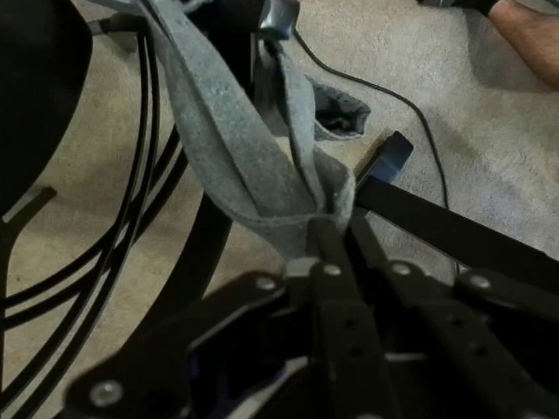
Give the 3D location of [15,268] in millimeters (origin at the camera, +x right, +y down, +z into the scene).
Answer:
(-649, 145, 1144)

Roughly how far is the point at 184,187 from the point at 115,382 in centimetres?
115.7

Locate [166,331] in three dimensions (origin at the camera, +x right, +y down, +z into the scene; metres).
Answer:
(-0.024, 0.026, 0.100)

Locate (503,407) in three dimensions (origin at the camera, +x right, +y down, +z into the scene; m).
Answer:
(0.034, 0.030, 0.075)

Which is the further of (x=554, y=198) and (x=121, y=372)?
(x=554, y=198)

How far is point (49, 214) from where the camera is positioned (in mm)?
1130

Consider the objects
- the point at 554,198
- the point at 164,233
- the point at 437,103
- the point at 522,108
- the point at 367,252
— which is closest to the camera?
the point at 367,252

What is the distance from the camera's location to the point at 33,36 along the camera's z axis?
60.9 cm

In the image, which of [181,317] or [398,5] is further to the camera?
[398,5]

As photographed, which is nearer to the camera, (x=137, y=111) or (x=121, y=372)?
(x=121, y=372)

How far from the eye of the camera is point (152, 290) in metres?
1.277

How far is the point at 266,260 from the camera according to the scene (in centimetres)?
135.7

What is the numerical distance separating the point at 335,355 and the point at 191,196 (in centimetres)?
117.1

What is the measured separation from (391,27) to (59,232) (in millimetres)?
994

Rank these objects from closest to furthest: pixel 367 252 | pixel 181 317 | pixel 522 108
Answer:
pixel 181 317
pixel 367 252
pixel 522 108

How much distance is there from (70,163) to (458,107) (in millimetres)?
1068

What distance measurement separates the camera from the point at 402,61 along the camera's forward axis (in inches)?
51.46

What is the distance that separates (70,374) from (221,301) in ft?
4.452

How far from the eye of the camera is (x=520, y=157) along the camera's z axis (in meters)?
1.538

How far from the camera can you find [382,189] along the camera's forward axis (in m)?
1.208

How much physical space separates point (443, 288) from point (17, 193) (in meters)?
0.683

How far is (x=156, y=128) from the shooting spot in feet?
1.566

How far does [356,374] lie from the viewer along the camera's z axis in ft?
0.268
